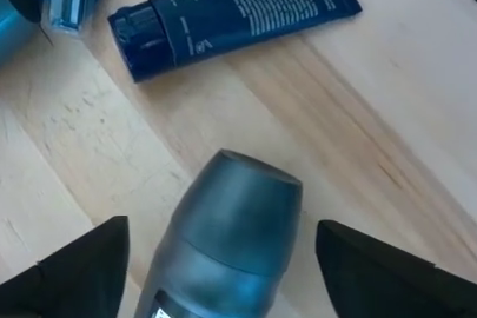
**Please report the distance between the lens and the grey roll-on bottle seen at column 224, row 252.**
4.7 in

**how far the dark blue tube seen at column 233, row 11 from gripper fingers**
3.6 in

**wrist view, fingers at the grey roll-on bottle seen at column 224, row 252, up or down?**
Down

